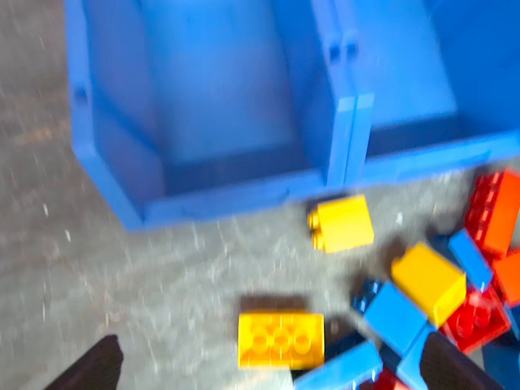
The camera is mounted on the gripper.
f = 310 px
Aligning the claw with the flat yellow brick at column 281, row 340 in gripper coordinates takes 10 millimetres right and 119 millimetres down.
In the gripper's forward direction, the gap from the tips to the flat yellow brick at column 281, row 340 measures 93 millimetres.
